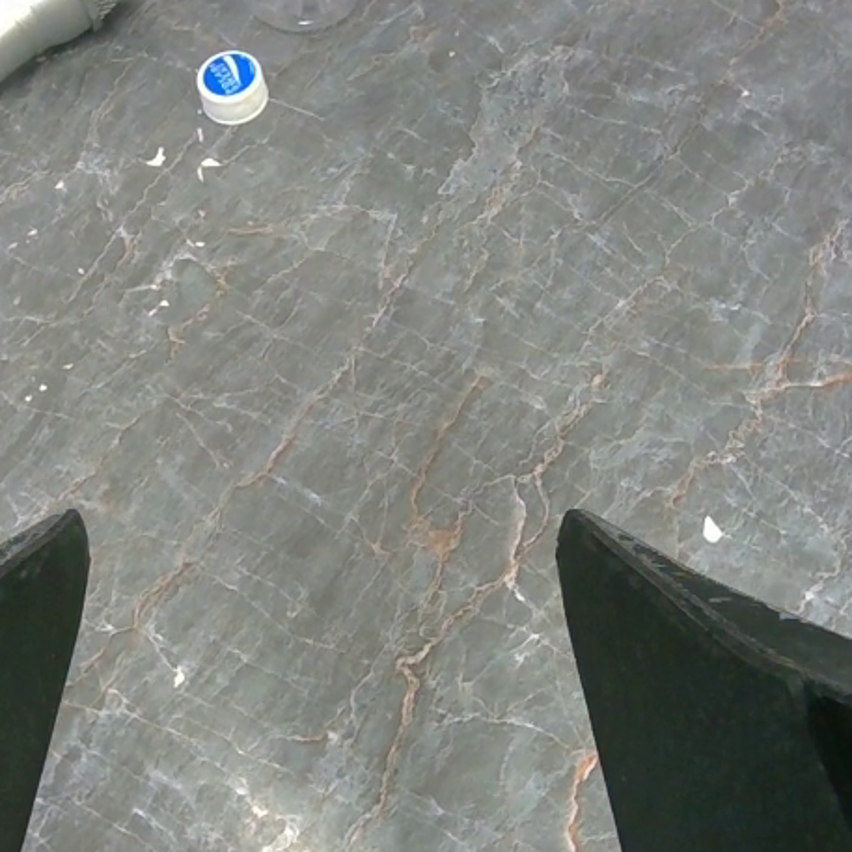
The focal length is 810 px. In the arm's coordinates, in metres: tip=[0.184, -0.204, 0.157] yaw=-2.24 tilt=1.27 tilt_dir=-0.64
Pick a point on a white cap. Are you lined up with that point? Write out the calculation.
White cap: pixel (230, 77)
Going straight down, the gripper lands at: (371, 641)
Offset right in the image ≈ -0.054 m
Offset up in the image ≈ 0.243 m
Image right, in the arm's axes = (cos(yaw), sin(yaw)) = (cos(-2.24), sin(-2.24)) = (-0.620, -0.784)
Image up, in the arm's axes = (-sin(yaw), cos(yaw)) = (0.784, -0.620)
Move = offset right * image right + offset up * image up = -0.054 * (-0.620, -0.784) + 0.243 * (0.784, -0.620) = (0.224, -0.108) m
New position = tip + move = (0.184, -0.204) + (0.224, -0.108) = (0.408, -0.312) m
Length of the move = sqrt(0.224^2 + (-0.108)^2) = 0.249 m
Lined up (within 0.02 m)? 0.249 >= 0.02, so no
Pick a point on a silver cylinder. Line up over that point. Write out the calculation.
Silver cylinder: pixel (15, 19)
Going straight down, the gripper lands at: (371, 641)
Offset right in the image ≈ -0.150 m
Offset up in the image ≈ 0.272 m
Image right, in the arm's axes = (cos(yaw), sin(yaw)) = (cos(-2.24), sin(-2.24)) = (-0.620, -0.784)
Image up, in the arm's axes = (-sin(yaw), cos(yaw)) = (0.784, -0.620)
Move = offset right * image right + offset up * image up = -0.150 * (-0.620, -0.784) + 0.272 * (0.784, -0.620) = (0.306, -0.051) m
New position = tip + move = (0.184, -0.204) + (0.306, -0.051) = (0.490, -0.255) m
Length of the move = sqrt(0.306^2 + (-0.051)^2) = 0.310 m
Lined up to begin with (within 0.02 m)? 0.310 >= 0.02, so no
